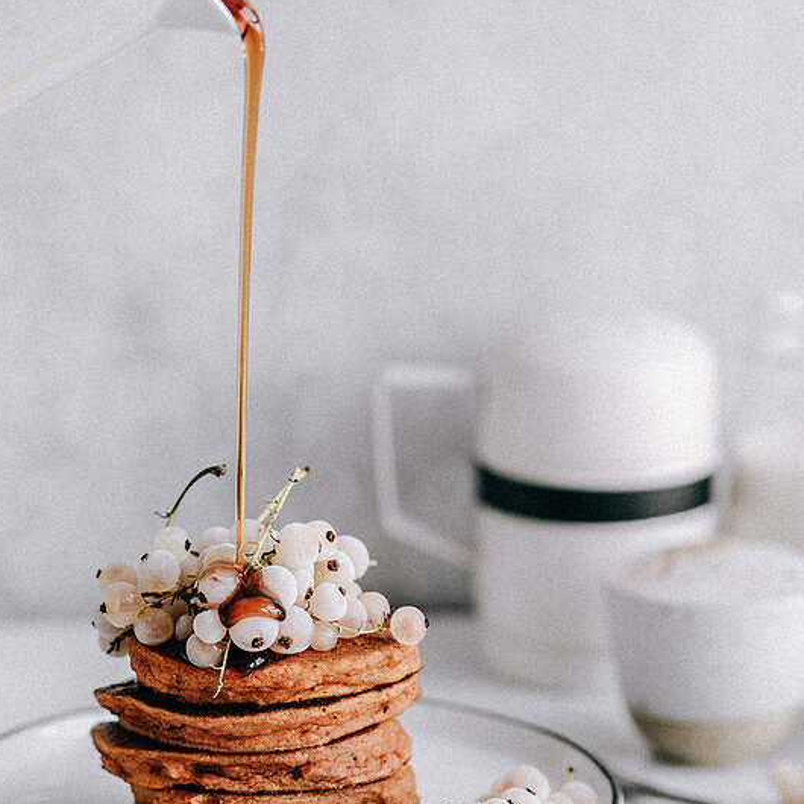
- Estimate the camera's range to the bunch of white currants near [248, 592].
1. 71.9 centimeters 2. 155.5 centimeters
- 1.
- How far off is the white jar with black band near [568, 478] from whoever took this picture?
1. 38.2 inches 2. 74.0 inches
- 1.
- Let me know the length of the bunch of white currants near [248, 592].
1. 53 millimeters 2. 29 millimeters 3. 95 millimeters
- 3.
